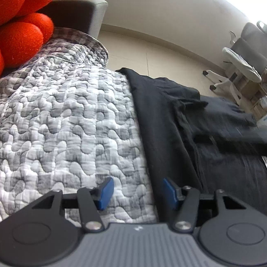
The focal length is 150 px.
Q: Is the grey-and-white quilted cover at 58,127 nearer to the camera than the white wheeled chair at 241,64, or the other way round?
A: grey-and-white quilted cover
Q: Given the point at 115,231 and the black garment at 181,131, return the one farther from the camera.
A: black garment at 181,131
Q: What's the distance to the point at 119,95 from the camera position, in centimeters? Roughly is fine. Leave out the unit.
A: 27
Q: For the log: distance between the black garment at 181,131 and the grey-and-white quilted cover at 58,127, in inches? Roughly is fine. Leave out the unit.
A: 8
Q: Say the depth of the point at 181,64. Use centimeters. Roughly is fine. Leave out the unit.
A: 166
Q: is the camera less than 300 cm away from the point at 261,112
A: Yes
